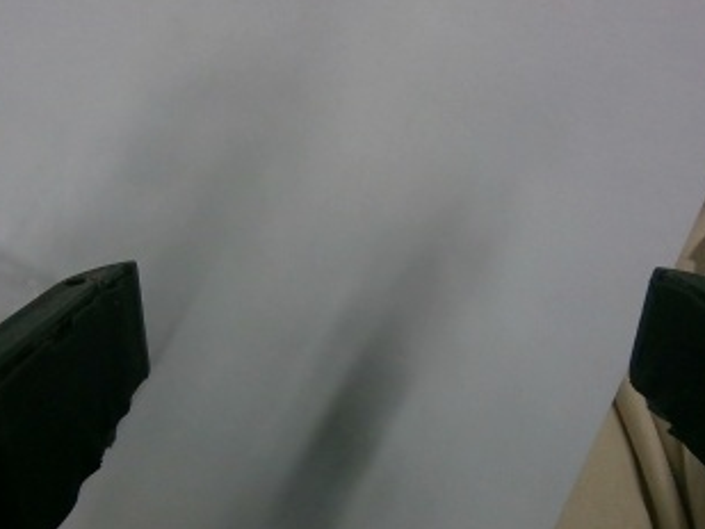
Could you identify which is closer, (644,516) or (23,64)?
(23,64)

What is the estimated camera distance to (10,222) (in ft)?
0.545

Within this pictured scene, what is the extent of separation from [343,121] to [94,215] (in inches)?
3.68

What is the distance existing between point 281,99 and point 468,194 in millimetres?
77

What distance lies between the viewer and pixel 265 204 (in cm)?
17.5

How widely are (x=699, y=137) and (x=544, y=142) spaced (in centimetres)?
6.2

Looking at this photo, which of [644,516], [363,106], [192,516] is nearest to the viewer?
[192,516]

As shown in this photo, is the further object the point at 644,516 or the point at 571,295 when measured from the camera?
the point at 644,516

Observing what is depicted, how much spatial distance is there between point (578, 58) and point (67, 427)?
20.5cm

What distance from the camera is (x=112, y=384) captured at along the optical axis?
7.7 centimetres

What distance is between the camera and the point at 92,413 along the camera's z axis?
0.237 feet

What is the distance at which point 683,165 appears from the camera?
0.191 meters

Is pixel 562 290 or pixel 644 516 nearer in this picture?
pixel 562 290

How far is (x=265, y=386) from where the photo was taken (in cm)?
16.8

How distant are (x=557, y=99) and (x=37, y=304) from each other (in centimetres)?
18.4

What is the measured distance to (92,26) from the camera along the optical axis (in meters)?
0.176

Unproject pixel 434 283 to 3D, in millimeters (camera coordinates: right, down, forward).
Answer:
(29, 7, 177)

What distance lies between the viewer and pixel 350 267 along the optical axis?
0.575 feet

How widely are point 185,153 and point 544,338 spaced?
14.4 centimetres

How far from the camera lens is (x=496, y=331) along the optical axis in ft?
0.583

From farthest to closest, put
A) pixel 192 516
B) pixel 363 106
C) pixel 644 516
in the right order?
pixel 644 516 > pixel 363 106 > pixel 192 516

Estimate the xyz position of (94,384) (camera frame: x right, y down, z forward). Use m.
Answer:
(-0.038, 0.018, 0.072)

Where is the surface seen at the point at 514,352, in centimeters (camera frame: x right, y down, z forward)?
(5.8, 3.1, 17.7)
